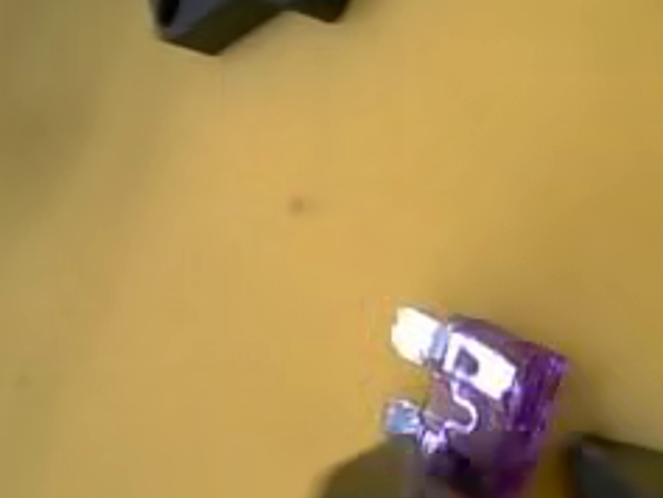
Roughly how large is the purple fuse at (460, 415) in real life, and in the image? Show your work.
True size ≈ 1.6 cm
Edges: (439, 489), (486, 325)
Size in pixels = √((486 - 439)² + (489 - 325)²) = 171 px
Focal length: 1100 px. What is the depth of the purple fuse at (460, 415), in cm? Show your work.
Depth = focal length × true size / size in pixels = 1100 × 1.6 / 171 = 10.3 cm
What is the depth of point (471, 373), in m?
0.10
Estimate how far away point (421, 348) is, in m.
0.11
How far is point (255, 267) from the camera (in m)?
0.14
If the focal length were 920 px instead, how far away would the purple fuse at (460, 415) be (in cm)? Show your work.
Depth = focal length × true size / size in pixels = 920 × 1.6 / 171 = 8.6 cm
